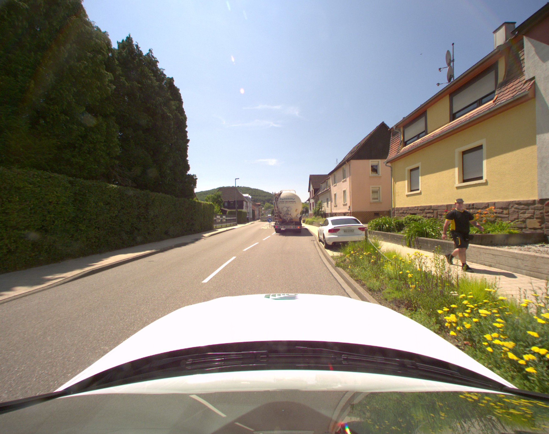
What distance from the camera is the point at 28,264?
5853mm

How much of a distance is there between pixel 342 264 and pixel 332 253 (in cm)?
193

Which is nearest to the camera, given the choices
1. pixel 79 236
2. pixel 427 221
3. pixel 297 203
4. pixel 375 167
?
pixel 79 236

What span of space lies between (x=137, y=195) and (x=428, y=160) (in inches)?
599

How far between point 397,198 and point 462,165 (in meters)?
4.81

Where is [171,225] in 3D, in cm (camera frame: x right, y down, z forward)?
(-699, 61, 1344)

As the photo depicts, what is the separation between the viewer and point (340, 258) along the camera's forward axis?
6502mm

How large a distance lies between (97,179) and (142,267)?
21.2 feet

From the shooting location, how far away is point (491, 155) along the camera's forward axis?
7.86m

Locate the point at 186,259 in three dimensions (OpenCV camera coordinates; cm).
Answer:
(-331, 157, 741)

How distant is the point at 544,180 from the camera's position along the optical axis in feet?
20.5

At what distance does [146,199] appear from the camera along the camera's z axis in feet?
35.4

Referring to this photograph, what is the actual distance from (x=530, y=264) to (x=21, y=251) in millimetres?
12513

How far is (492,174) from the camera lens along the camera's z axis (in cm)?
785

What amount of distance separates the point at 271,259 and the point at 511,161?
9.04m

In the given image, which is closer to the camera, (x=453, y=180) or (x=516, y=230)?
(x=516, y=230)

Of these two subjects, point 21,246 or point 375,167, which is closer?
point 21,246

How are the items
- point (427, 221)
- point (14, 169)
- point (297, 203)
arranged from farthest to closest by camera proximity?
point (297, 203)
point (427, 221)
point (14, 169)

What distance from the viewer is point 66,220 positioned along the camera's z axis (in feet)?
22.2

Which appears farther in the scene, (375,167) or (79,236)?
(375,167)

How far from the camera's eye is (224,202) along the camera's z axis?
64797mm

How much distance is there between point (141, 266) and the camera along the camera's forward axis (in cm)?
647

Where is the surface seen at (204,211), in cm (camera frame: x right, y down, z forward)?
(-690, -40, 1919)
